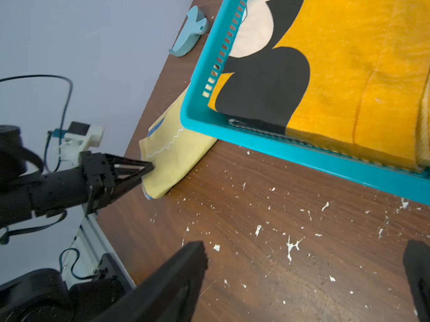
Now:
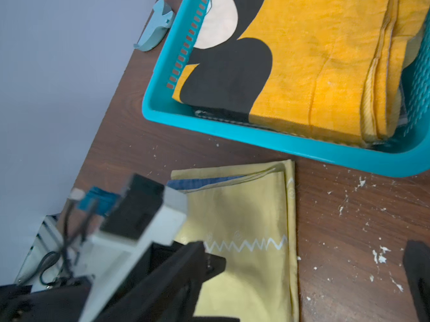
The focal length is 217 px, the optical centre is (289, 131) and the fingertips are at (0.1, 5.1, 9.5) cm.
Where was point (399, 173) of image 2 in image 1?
out of view
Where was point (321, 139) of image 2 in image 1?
[366, 160]
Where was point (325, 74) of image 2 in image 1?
[371, 89]
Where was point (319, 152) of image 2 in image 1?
[365, 176]
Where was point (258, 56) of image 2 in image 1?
[295, 66]
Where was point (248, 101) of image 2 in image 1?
[285, 114]
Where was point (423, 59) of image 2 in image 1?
out of view
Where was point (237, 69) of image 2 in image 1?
[273, 79]
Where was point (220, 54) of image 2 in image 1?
[255, 63]
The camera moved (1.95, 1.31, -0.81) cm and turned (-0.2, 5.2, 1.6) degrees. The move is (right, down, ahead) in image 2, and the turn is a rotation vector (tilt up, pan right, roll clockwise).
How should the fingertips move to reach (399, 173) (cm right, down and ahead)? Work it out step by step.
Match in image 1: out of view, so can't triangulate
Estimated depth: about 13.6 cm
Right of the camera: about 6.8 cm
Down from the camera: about 2.5 cm
From the fingertips = (right, down, depth) - fingertips = (6.8, 2.5, 13.6) - (0.1, 5.1, 9.5) = (6.7, -2.6, 4.1) cm
Would the fingertips close on that exact spot? no
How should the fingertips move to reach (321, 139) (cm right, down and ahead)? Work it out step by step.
Match in image 1: (366, 160)
Lens distortion: small
Without the rotation = (366, 160) rotated by (0.2, -5.2, -1.6) degrees = (345, 157)
Parallax in x = 345 - 321 = 24 px
Pixels from centre = 345 - 289 = 56 px
Depth = (focal length * move right - pixels from centre * move ahead) / parallax = (217 * 1.95 - 56 * (-0.81)) / 24 = (423.15 - (-45.36)) / 24 = 468.51 / 24 = 19.5 cm
Right of the camera = (x - centre x) * depth / focal length = (321 - 289) * 19.5 / 217 = 2.9 cm
Down from the camera = (y - centre y) * depth / focal length = (139 - 131) * 19.5 / 217 = 0.7 cm
From the fingertips = (right, down, depth) - fingertips = (2.9, 0.7, 19.5) - (0.1, 5.1, 9.5) = (2.8, -4.4, 10.0) cm
Would the fingertips close on that exact spot? no
